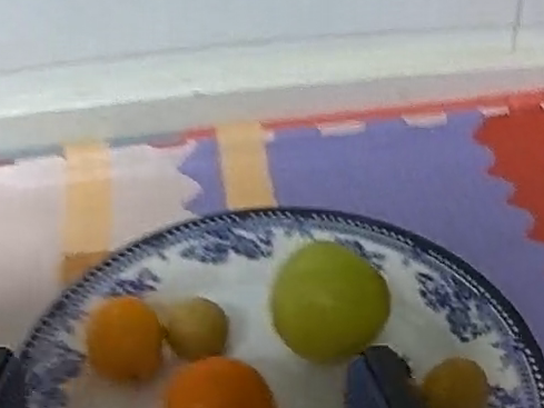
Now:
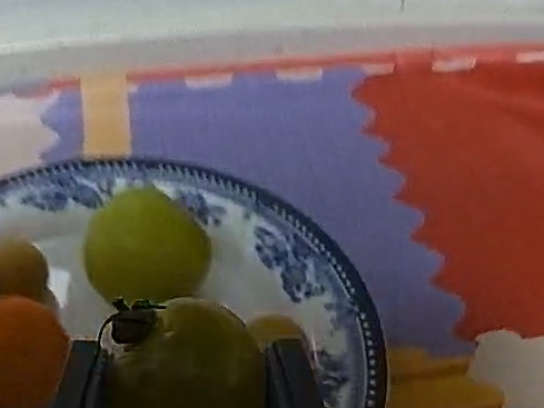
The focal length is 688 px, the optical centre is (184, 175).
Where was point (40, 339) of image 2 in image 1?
[252, 398]
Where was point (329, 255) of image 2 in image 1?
[489, 296]
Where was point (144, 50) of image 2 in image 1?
[278, 98]
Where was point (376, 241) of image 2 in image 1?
[519, 279]
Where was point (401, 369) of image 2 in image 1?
out of view
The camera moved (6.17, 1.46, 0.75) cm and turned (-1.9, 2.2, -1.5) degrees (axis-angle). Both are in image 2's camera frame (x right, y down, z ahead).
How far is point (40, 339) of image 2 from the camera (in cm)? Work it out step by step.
Same point in image 1: (252, 398)
Lens distortion: too large to triangulate
Estimated depth ≈ 22.5 cm
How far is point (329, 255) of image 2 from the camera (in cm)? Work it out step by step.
Same point in image 1: (489, 296)
Lens distortion: too large to triangulate
Estimated depth ≈ 27.6 cm
